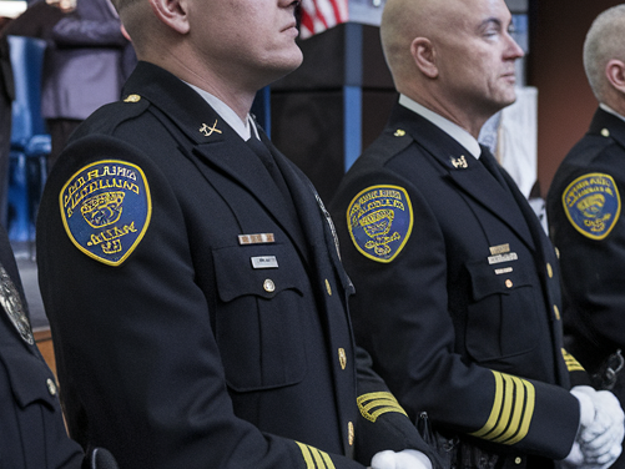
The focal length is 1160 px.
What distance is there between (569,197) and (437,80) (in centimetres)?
51

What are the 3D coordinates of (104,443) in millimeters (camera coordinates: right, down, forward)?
(-234, 234, 1293)

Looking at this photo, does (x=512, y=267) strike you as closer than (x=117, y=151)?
No

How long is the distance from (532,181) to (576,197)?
3.38 meters

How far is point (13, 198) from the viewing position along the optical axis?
6.53 m

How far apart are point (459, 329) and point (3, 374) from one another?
1118 mm

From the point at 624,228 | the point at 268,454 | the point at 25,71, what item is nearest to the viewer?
the point at 268,454

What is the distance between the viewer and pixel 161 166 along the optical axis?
1.33m

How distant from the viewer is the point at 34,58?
20.6 feet

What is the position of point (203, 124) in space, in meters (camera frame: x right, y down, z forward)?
(-0.13, -0.14, 1.42)

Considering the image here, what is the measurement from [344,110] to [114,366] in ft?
8.59

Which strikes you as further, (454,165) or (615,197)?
(615,197)

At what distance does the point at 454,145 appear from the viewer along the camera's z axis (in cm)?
202

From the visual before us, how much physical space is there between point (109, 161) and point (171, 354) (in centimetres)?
24

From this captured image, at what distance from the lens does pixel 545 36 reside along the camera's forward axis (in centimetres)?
1142

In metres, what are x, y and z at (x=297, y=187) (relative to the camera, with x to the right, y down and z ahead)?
(-0.02, -0.06, 1.47)

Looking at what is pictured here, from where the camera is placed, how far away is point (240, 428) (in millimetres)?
1242

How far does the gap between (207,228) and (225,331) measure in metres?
0.12

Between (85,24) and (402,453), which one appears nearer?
(402,453)

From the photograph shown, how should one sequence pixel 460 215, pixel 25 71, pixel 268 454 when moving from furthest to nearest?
pixel 25 71
pixel 460 215
pixel 268 454

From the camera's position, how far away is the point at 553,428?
73.2 inches

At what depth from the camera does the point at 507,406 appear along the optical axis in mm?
1825

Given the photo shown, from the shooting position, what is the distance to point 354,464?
1342mm
